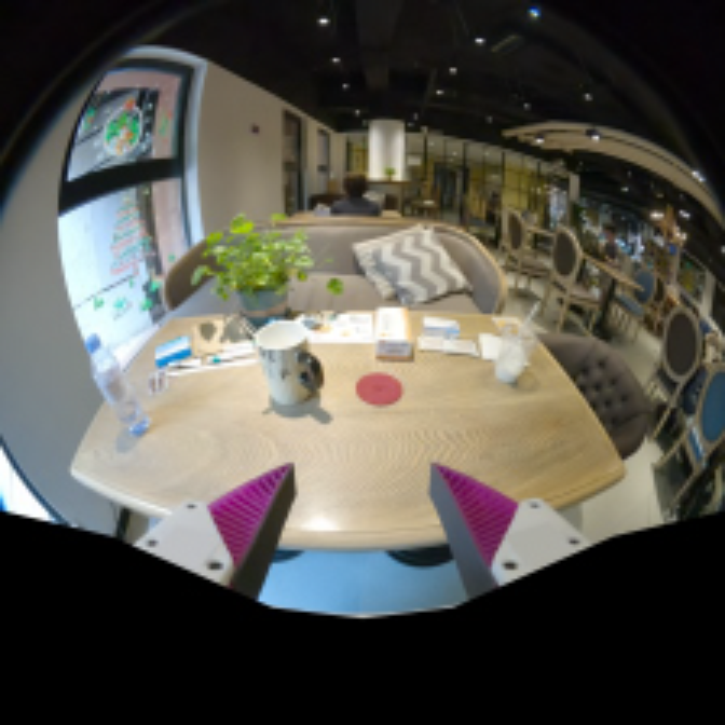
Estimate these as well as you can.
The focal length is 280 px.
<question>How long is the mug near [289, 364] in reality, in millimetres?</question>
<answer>150 mm</answer>
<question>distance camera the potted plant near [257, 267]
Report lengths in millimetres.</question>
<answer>603 mm</answer>
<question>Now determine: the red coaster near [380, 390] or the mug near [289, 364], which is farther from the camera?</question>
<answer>The red coaster</answer>
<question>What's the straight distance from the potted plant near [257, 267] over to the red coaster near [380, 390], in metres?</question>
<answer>0.398 m</answer>
